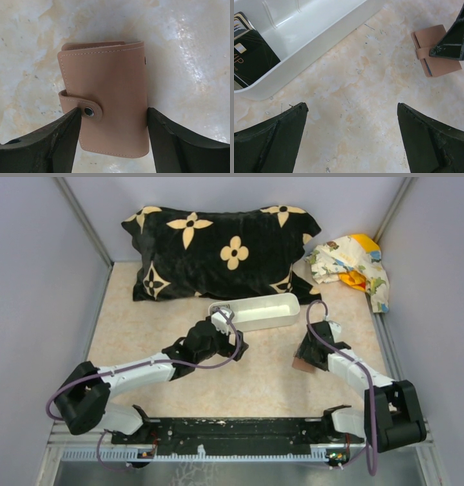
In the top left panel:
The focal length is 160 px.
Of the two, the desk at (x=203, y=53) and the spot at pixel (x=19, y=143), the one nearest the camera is the spot at pixel (x=19, y=143).
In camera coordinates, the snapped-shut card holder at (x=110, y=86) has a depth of 5.0 inches.
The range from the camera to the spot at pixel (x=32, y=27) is 5.8 inches.
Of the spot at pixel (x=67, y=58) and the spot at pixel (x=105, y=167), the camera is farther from the spot at pixel (x=105, y=167).
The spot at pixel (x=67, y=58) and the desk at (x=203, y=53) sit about 4.4 inches from each other.
